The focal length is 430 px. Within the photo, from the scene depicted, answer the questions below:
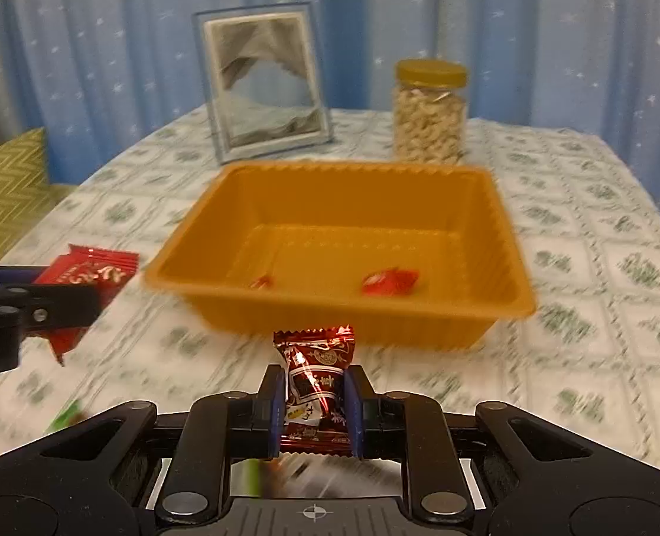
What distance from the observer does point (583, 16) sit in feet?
1.959

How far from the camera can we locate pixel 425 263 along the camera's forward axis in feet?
1.316

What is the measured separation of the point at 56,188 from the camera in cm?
97.9

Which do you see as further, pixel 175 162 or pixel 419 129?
pixel 175 162

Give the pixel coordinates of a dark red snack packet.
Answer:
(315,382)

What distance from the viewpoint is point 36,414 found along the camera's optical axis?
0.874 ft

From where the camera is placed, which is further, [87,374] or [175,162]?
[175,162]

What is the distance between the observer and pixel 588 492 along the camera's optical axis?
0.178ft

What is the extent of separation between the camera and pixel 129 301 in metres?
0.373

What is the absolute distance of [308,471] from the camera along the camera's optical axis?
223 mm

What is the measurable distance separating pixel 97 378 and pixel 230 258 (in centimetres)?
16.6

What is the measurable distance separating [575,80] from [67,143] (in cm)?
126.9

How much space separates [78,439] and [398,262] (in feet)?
1.157

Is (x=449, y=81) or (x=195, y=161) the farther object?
(x=195, y=161)

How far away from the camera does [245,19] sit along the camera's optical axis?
52.6 cm

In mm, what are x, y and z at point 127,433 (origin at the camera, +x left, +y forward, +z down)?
(38, 74, 32)

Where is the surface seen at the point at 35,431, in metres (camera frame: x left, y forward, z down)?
(0.213, 0.254, 0.120)

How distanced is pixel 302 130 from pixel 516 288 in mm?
422
